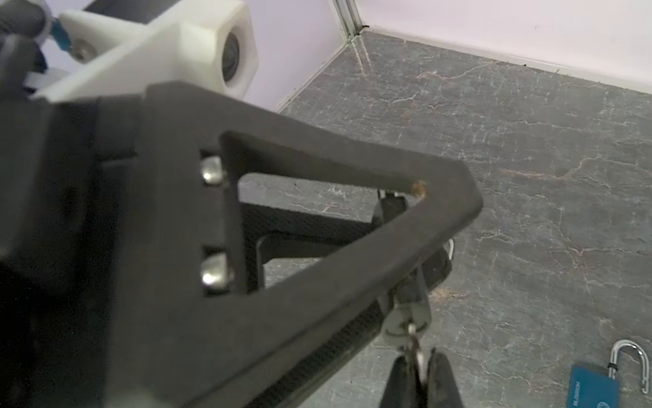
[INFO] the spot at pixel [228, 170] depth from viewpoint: 3.6 inches
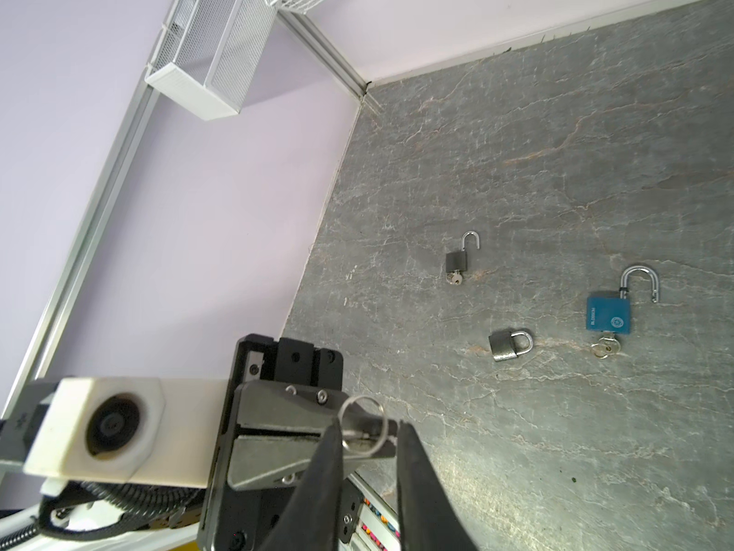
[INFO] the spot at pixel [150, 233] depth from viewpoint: 22.0 inches
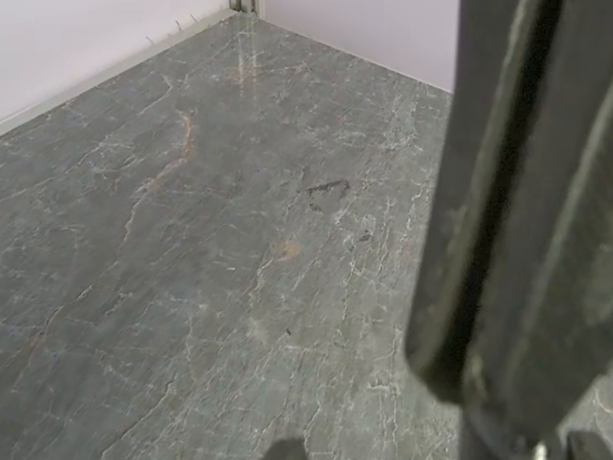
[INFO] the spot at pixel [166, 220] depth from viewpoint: 20.9 inches
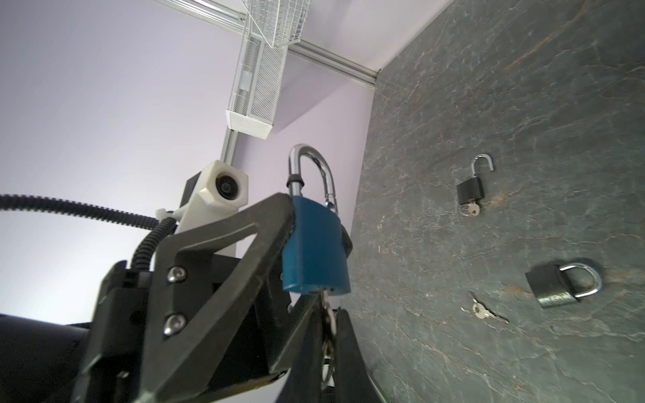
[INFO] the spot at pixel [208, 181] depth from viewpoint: 6.5 inches
